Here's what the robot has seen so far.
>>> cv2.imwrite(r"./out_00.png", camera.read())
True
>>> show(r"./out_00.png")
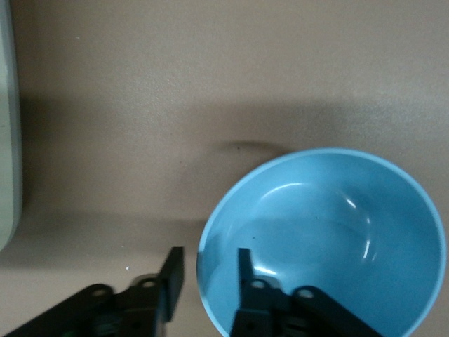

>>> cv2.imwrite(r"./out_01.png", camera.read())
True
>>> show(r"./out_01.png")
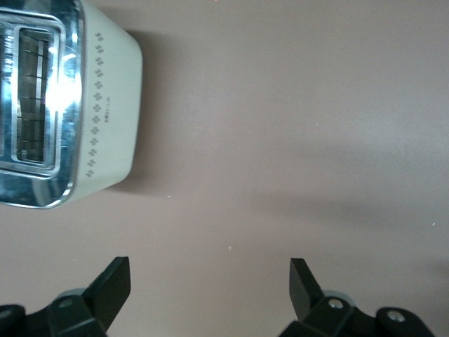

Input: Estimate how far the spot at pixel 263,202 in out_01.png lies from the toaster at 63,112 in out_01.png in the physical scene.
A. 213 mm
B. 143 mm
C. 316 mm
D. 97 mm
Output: C
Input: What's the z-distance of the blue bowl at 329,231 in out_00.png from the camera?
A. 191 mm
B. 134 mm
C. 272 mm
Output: A
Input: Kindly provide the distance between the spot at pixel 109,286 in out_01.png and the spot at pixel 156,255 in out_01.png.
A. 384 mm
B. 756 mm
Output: A
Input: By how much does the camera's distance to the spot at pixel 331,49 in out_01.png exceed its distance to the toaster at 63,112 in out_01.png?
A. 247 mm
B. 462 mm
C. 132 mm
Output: C
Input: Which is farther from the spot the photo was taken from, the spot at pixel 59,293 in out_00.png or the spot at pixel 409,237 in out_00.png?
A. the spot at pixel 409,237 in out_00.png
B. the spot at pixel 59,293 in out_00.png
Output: B
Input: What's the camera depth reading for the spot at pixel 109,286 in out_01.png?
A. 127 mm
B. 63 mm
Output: A
